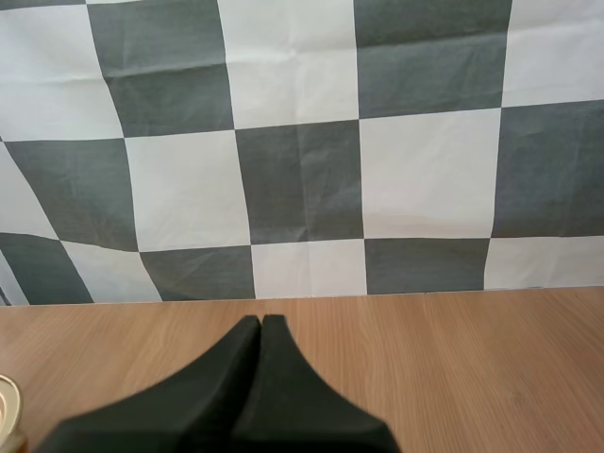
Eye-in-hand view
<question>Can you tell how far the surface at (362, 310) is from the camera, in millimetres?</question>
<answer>~482 millimetres</answer>
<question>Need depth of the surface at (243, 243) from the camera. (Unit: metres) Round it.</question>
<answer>~0.51 metres</answer>
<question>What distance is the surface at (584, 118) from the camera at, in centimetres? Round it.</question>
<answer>~39 centimetres</answer>
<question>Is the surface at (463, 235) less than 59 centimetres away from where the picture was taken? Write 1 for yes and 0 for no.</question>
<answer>1</answer>
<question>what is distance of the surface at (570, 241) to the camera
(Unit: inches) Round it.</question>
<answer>~18 inches</answer>
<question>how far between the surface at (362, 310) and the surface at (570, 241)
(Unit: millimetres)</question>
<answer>~270 millimetres</answer>
